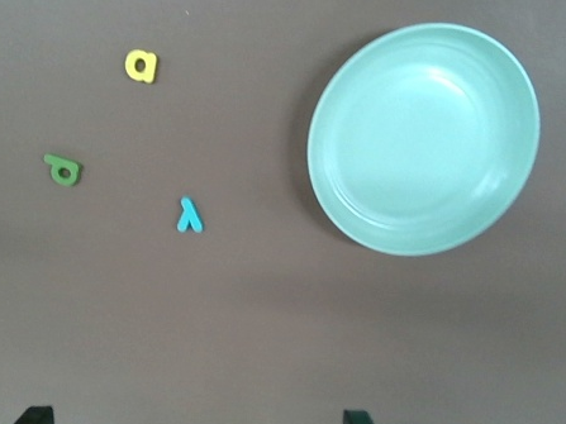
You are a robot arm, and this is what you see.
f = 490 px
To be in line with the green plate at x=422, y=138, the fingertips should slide 18.2 cm right.
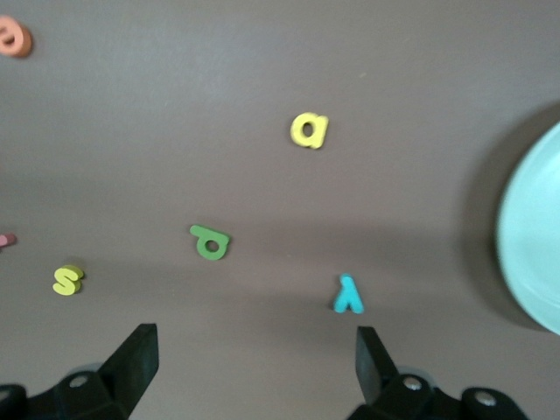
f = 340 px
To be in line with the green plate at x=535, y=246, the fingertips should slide 21.7 cm right.
